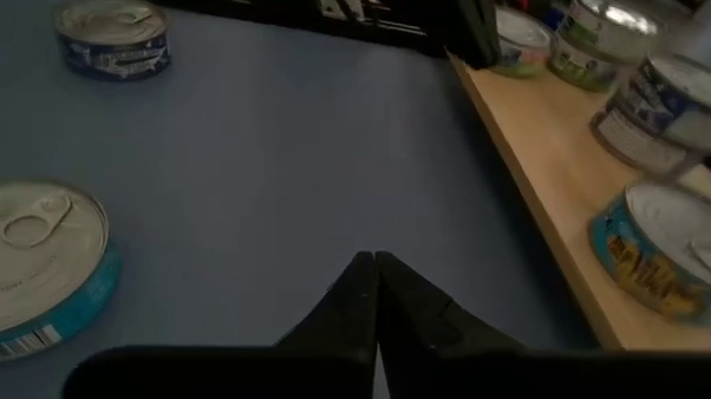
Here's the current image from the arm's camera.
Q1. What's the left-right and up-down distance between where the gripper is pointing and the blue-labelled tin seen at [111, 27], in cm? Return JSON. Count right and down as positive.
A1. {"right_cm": -19.2, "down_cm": -8.0}

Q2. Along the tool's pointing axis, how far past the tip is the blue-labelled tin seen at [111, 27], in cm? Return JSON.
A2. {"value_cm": 24.1}

